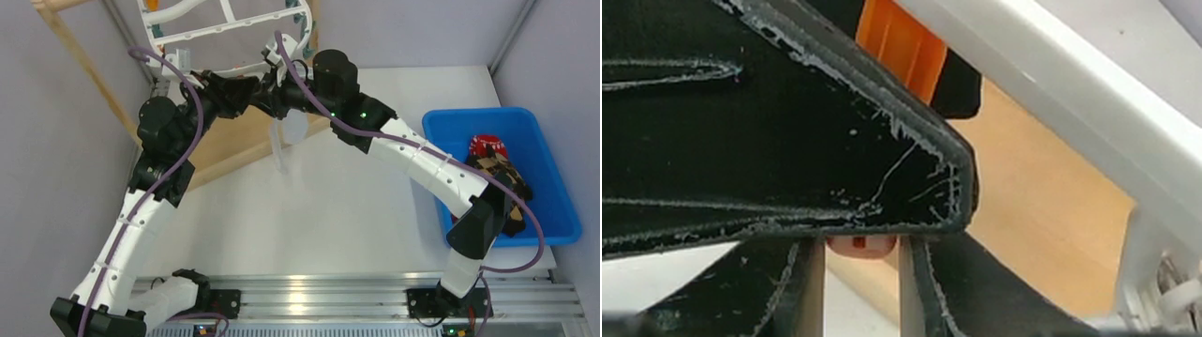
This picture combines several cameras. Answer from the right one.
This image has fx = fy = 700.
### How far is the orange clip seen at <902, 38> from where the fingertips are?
about 4.9 cm

